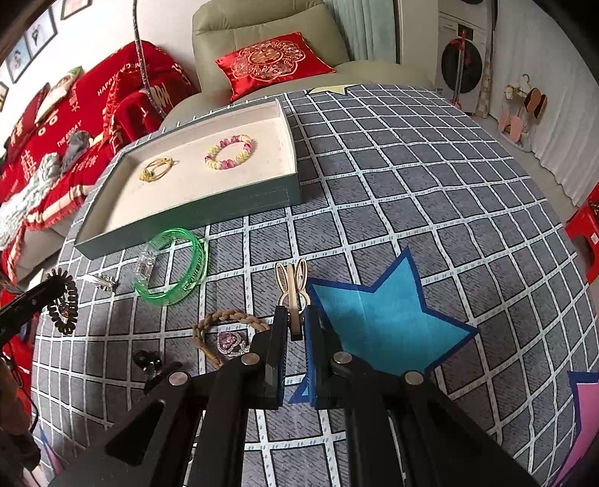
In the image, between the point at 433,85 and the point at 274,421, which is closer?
the point at 274,421

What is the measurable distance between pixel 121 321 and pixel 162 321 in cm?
5.6

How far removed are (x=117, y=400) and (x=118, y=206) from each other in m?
0.262

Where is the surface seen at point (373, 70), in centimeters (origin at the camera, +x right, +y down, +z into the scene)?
(28.5, -66.3, 67.7)

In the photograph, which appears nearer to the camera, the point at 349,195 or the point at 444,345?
the point at 444,345

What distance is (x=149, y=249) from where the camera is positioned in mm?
196

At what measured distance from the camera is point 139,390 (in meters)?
0.126

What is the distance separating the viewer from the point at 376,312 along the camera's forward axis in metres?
0.146

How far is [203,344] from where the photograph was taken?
139mm

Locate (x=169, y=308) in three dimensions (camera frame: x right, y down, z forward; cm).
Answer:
(-10.7, 5.3, 16.7)

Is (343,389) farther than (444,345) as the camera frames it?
No

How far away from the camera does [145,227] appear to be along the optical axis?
0.639 ft

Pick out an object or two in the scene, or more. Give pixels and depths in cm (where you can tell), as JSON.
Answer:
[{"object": "beige rabbit-ear hair clip", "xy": [291, 282], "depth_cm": 14.0}, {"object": "pink gem", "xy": [226, 337], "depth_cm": 14.3}, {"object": "green bangle", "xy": [173, 267]}, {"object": "coil hair tie", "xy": [64, 305]}, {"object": "small black clip", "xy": [150, 364], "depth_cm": 12.5}]

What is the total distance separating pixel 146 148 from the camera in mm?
317

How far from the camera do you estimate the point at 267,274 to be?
0.174 meters

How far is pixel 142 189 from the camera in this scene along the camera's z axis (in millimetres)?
273

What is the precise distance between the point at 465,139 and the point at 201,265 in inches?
14.87

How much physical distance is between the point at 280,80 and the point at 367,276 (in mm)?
839
